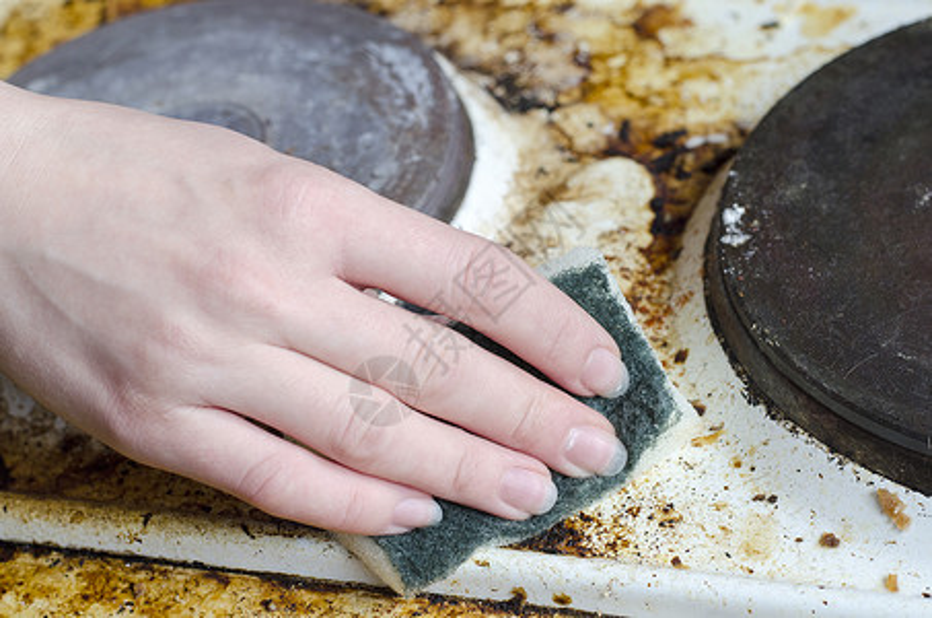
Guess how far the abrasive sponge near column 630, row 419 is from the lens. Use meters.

Estimated at 0.329 m.

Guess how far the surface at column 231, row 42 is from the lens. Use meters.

Estimated at 0.422 m.

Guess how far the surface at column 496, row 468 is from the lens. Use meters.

Estimated at 0.321 m.

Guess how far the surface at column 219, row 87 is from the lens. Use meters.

Estimated at 0.411 m.

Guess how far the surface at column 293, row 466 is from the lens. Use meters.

Estimated at 0.317 m.

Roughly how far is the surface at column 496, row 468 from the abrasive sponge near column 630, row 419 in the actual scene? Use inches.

1.3 in

